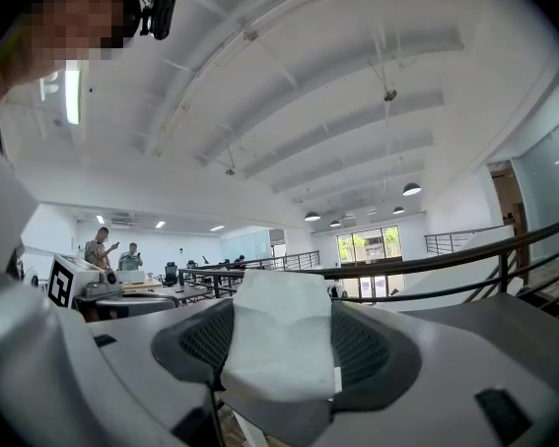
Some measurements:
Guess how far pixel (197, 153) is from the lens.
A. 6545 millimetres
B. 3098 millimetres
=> B
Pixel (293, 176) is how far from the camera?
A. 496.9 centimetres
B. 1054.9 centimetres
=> A
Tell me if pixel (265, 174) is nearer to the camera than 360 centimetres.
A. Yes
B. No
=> B
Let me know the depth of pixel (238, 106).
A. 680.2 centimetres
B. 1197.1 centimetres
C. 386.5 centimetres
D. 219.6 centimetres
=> D
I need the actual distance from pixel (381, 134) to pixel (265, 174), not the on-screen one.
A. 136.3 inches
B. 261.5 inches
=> A
